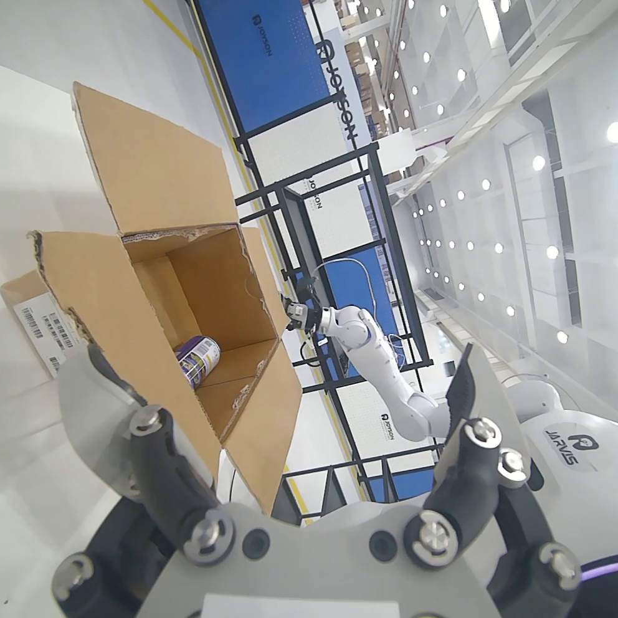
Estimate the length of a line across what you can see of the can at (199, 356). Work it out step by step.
Physical size: about 6.4 cm
Opposite edges: (189, 340), (209, 372)
Apparent size = sqrt((209 - 189)^2 + (372 - 340)^2) = 38 px
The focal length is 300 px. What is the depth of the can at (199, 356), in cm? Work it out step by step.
Distance = focal length * physical size / apparent size = 300 * 6.4 / 38 = 50.5 cm
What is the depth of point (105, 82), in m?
1.395
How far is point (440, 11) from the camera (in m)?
3.825
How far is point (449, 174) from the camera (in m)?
5.573
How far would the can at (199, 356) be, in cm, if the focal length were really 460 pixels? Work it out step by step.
Distance = focal length * physical size / apparent size = 460 * 6.4 / 38 = 77.5 cm
